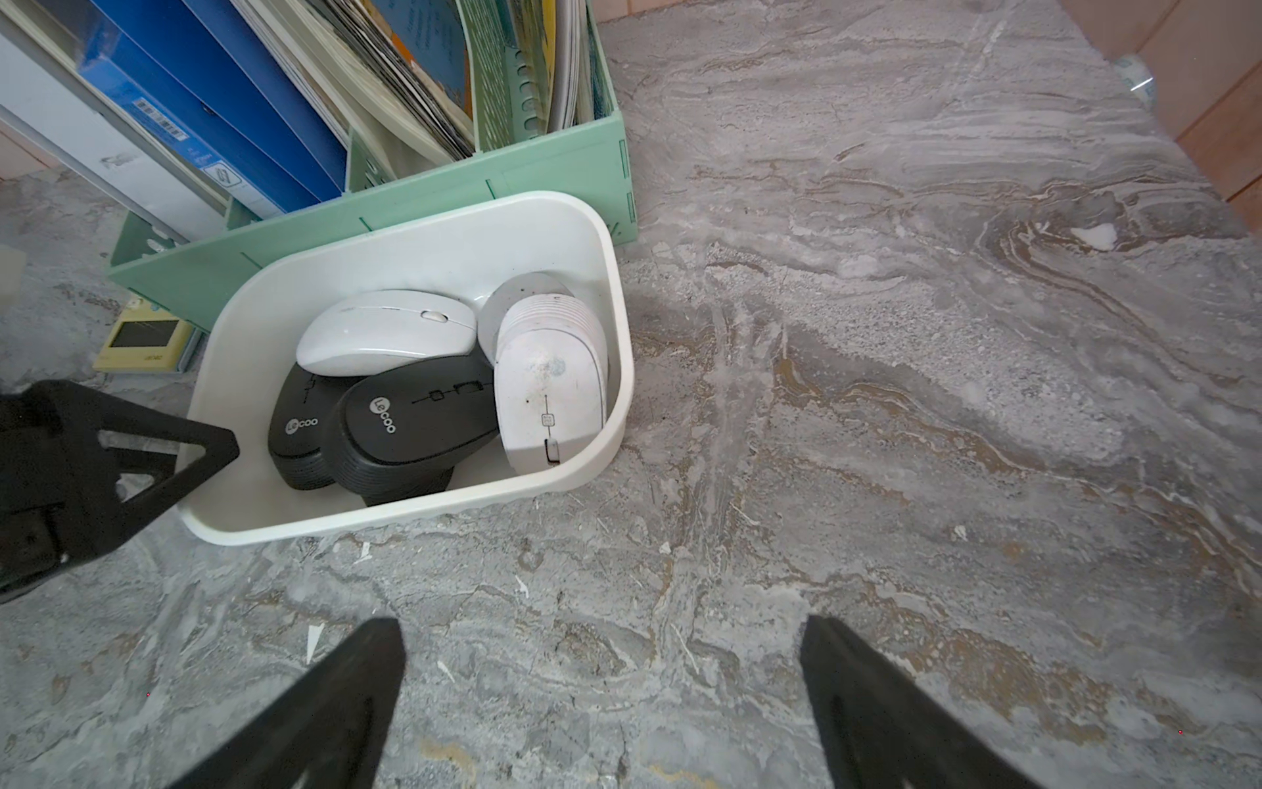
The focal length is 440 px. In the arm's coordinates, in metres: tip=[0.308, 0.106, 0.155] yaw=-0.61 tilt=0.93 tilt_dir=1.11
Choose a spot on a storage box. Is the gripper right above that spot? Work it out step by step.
Storage box: pixel (457, 253)
Spot straight below the gripper: (663, 629)
Error right in the picture ≈ -0.119 m
Error up in the picture ≈ 0.204 m
Picture right, in the arm's axes = (cos(yaw), sin(yaw)) = (cos(-0.61), sin(-0.61)) = (0.820, -0.573)
Picture up, in the arm's axes = (-sin(yaw), cos(yaw)) = (0.573, 0.820)
Move = error right * picture right + error up * picture up = -0.119 * (0.820, -0.573) + 0.204 * (0.573, 0.820) = (0.019, 0.235) m
New position = tip + move = (0.308, 0.106) + (0.019, 0.235) = (0.327, 0.341) m
Distance to move = sqrt(0.019^2 + 0.235^2) = 0.236 m
Lined up (within 0.02 m)? 0.236 >= 0.02, so no
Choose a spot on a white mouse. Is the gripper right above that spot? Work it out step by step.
White mouse: pixel (383, 330)
Spot straight below the gripper: (663, 629)
Error right in the picture ≈ -0.160 m
Error up in the picture ≈ 0.153 m
Picture right, in the arm's axes = (cos(yaw), sin(yaw)) = (cos(-0.61), sin(-0.61)) = (0.820, -0.573)
Picture up, in the arm's axes = (-sin(yaw), cos(yaw)) = (0.573, 0.820)
Move = error right * picture right + error up * picture up = -0.160 * (0.820, -0.573) + 0.153 * (0.573, 0.820) = (-0.044, 0.217) m
New position = tip + move = (0.308, 0.106) + (-0.044, 0.217) = (0.264, 0.323) m
Distance to move = sqrt((-0.044)^2 + 0.217^2) = 0.221 m
Lined up (within 0.02 m)? 0.221 >= 0.02, so no
